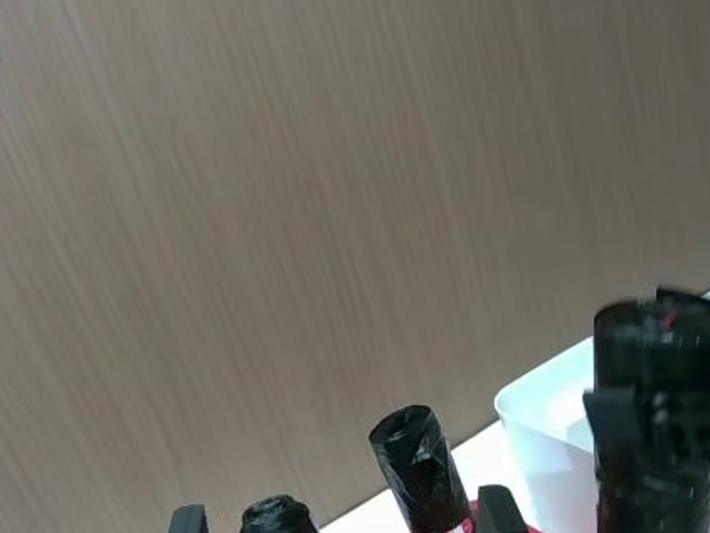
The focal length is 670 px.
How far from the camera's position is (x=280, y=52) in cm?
54.5

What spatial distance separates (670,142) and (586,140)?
12.5 centimetres

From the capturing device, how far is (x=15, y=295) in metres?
0.461

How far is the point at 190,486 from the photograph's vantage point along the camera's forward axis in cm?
53.1

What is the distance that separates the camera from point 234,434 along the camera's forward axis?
54.8 cm

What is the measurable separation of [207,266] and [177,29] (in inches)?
7.19

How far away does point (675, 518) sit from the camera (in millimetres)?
235

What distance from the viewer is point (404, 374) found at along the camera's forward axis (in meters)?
0.627

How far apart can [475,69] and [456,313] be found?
230mm

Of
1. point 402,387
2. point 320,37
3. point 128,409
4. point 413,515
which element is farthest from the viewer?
point 402,387

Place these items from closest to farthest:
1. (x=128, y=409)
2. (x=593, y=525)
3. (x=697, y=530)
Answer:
(x=697, y=530), (x=593, y=525), (x=128, y=409)

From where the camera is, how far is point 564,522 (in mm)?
463

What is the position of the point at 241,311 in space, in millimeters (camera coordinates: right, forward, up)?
(-94, 544, -38)

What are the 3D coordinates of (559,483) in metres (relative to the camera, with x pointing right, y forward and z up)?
(0.137, 0.447, -0.146)

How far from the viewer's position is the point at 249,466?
556 mm

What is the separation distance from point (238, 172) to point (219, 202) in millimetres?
29

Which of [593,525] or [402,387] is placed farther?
[402,387]

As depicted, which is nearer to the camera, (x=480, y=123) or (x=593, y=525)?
(x=593, y=525)

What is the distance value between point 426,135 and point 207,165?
0.207m

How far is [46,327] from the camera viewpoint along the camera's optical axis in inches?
18.58

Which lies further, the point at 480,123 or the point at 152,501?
the point at 480,123

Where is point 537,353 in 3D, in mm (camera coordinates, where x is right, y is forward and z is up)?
(191, 704, -92)

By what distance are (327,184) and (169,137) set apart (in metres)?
0.139
